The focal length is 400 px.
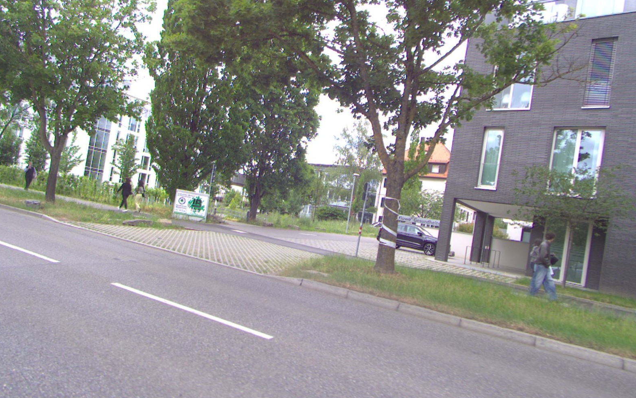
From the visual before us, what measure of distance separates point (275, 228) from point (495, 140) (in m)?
13.7

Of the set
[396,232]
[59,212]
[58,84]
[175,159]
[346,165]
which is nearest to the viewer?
[396,232]

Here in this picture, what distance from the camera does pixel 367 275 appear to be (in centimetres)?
871

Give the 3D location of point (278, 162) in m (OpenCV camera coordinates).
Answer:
(-2.67, -2.37, 26.82)

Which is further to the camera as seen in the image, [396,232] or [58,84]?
[58,84]

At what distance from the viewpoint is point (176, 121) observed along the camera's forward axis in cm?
2159

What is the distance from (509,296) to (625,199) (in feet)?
23.4

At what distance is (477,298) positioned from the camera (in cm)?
807

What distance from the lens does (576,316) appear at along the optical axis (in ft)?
28.1

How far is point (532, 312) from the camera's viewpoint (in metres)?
7.44

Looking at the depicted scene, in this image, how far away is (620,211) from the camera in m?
15.4

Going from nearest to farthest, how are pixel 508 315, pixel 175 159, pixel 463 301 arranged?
pixel 508 315
pixel 463 301
pixel 175 159

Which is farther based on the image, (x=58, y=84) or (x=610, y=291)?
(x=58, y=84)

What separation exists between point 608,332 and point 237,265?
732 centimetres

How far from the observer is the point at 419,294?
7.59 metres

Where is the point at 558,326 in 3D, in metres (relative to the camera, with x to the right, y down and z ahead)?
(3.85, 1.97, 6.53)

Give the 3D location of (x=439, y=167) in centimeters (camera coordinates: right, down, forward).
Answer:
(1875, -459, 6270)

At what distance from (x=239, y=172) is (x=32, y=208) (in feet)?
48.9

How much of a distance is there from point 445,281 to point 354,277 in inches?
102

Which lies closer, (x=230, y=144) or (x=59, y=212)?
(x=59, y=212)

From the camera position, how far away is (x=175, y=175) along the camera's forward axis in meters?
22.2

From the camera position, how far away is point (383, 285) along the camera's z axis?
8007 millimetres

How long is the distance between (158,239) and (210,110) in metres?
11.2
